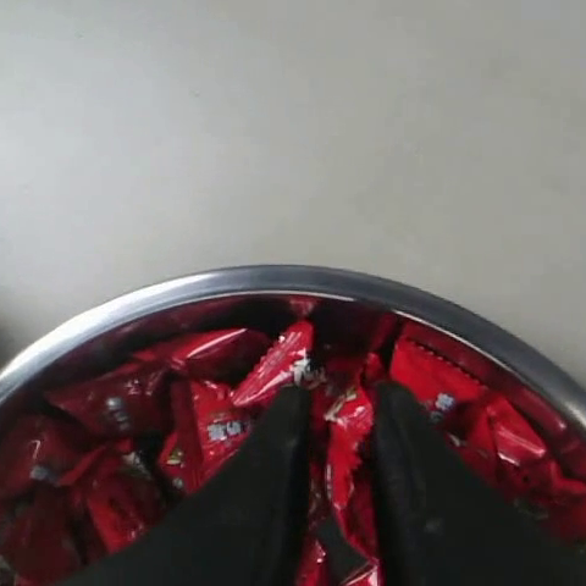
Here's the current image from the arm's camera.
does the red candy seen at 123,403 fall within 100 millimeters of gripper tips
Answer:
Yes.
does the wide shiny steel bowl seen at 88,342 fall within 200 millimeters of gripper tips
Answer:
Yes.
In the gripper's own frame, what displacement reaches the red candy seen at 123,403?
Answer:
Left 63 millimeters, then down 26 millimeters, then forward 50 millimeters.
